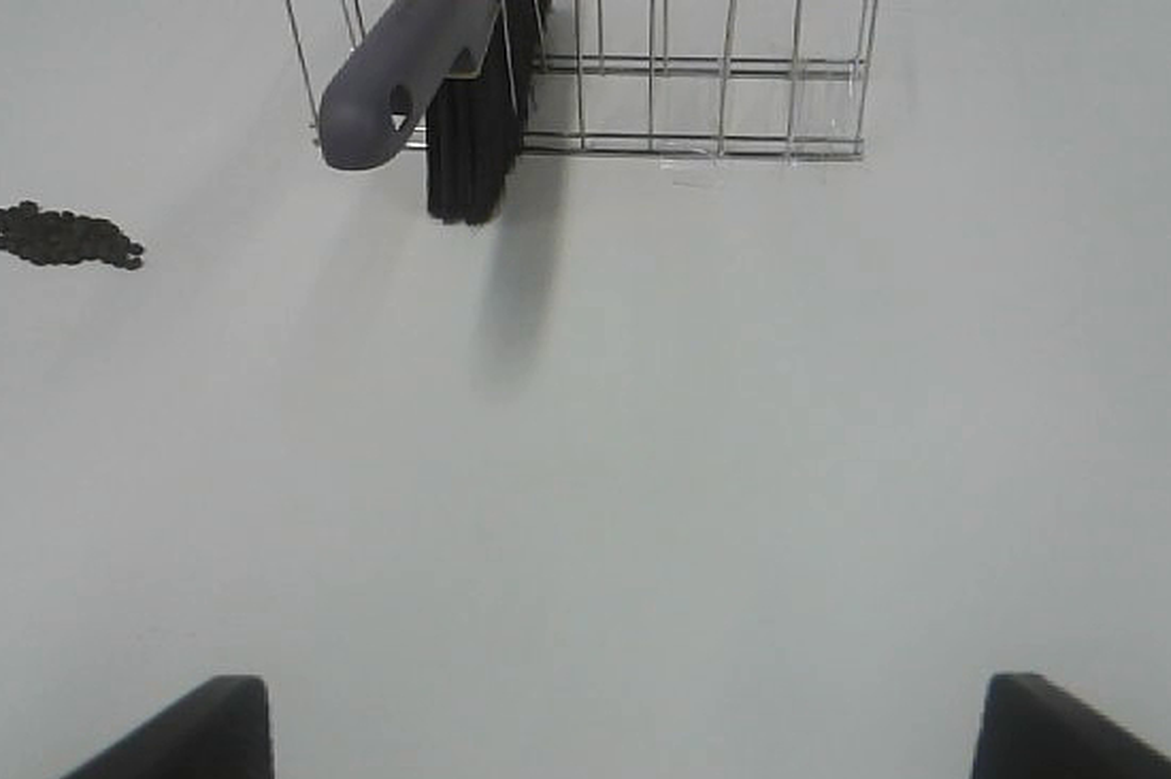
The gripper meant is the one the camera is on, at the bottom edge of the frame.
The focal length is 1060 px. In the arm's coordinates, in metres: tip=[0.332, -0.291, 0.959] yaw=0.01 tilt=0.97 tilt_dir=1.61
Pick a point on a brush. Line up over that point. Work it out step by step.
Brush: at (399, 88)
Where the gripper would land: below the picture
Gap right in the picture: about -0.082 m
Gap up in the picture: about 0.301 m
Picture right, in the arm's axes = (cos(yaw), sin(yaw)) = (cos(0.01), sin(0.01)) = (1.000, 0.010)
Picture up, in the arm's axes = (-sin(yaw), cos(yaw)) = (-0.010, 1.000)
Move = gap right * picture right + gap up * picture up = -0.082 * (1.000, 0.010) + 0.301 * (-0.010, 1.000) = (-0.085, 0.300) m
Goal = tip + move = (0.332, -0.291) + (-0.085, 0.300) = (0.247, 0.009) m
Distance to move = sqrt((-0.085)^2 + 0.300^2) = 0.312 m
Lined up already (within 0.02 m)? 0.312 >= 0.02, so no
